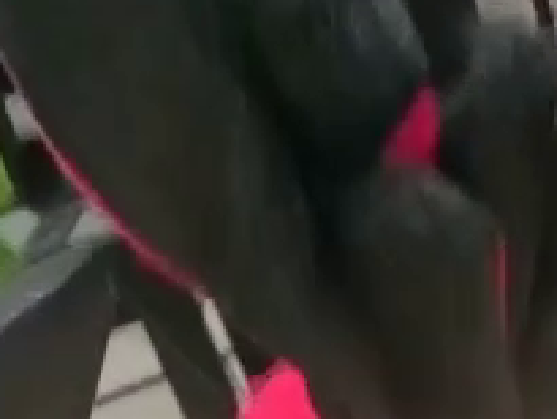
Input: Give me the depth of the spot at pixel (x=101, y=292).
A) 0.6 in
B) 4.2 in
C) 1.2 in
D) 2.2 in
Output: B) 4.2 in
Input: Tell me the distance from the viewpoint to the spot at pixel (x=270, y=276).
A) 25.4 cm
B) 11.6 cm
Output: B) 11.6 cm
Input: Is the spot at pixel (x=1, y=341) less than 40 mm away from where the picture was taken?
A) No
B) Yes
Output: A) No
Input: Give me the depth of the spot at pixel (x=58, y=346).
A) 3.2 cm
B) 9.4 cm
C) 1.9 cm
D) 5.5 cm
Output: B) 9.4 cm
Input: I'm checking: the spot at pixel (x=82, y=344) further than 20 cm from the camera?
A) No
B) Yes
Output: A) No
